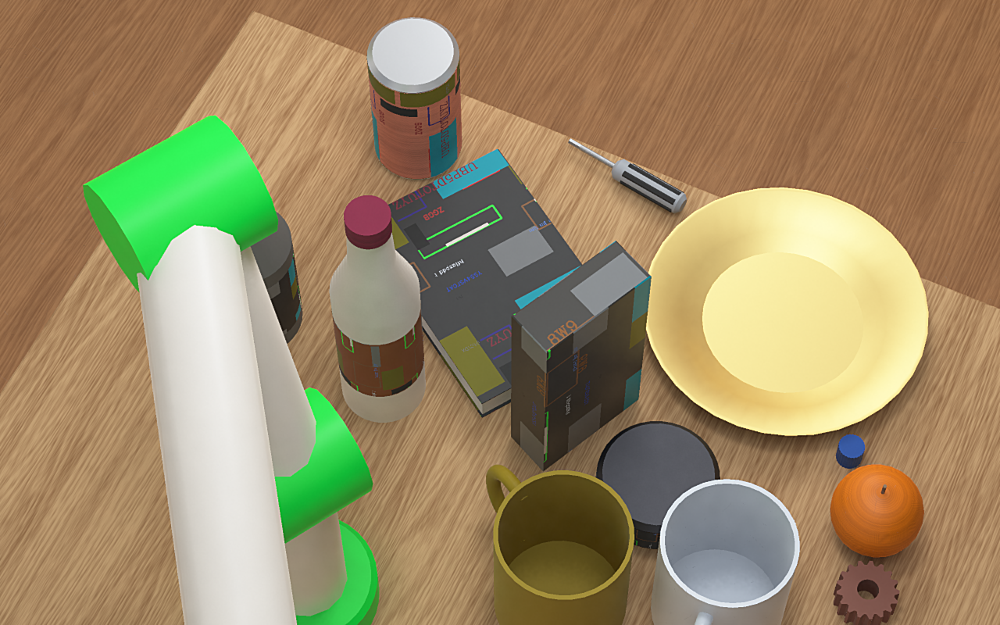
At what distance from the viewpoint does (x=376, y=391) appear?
1644 mm

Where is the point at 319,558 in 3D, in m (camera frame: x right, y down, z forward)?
(-0.114, 0.155, 1.506)

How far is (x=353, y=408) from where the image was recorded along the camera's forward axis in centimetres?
168.5

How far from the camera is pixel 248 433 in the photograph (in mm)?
1240

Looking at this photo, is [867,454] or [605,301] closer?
[605,301]

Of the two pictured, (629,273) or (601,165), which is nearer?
(629,273)

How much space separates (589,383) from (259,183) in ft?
1.288

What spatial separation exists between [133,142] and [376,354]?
101.7 centimetres

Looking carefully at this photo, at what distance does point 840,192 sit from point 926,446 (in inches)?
34.04

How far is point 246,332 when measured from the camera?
1268mm

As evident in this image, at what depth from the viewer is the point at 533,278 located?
67.64 inches

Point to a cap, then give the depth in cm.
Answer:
(850, 451), 165.5 cm

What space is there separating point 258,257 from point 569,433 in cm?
24.6

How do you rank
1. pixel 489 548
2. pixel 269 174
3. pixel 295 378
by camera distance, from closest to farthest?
pixel 295 378, pixel 489 548, pixel 269 174

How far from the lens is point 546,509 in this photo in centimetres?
159.0

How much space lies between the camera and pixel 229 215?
1.279 meters

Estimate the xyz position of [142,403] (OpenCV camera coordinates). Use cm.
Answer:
(-25.4, 6.5, 169.4)

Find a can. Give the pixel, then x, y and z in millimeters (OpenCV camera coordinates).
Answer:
[655,472], at (106, 109, 1628)

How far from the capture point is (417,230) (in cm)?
173.8
